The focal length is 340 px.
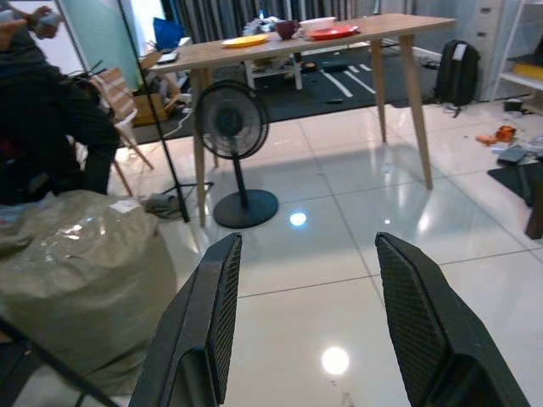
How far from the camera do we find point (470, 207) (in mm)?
1349

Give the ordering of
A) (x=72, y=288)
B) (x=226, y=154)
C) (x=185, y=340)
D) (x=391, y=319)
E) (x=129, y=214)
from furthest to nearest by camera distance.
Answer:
1. (x=226, y=154)
2. (x=129, y=214)
3. (x=72, y=288)
4. (x=391, y=319)
5. (x=185, y=340)

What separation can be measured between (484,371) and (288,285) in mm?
1094

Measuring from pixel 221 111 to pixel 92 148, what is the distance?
521 mm

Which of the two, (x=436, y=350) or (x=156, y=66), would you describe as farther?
(x=156, y=66)

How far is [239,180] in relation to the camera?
1.487 meters

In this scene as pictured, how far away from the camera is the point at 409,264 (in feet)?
0.281

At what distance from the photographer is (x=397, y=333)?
0.092m

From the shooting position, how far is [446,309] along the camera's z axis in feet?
0.240

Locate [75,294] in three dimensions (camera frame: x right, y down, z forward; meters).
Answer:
(-0.480, 0.232, 0.834)

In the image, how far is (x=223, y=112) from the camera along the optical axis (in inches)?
52.08

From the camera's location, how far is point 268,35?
1450 mm

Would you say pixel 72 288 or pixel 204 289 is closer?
pixel 204 289

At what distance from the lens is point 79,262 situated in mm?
874

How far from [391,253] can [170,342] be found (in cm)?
6.0

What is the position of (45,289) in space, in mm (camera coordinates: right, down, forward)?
(-538, 214, 812)

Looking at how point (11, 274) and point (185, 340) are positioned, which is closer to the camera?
point (185, 340)

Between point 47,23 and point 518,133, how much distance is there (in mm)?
2213

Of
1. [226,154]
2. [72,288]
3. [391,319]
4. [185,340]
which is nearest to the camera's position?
[185,340]

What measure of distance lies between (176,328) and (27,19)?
1464 mm

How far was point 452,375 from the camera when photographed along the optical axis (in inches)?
2.67

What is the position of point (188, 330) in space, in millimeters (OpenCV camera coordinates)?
(-17, 27, 70)

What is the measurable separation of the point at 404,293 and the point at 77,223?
1068mm
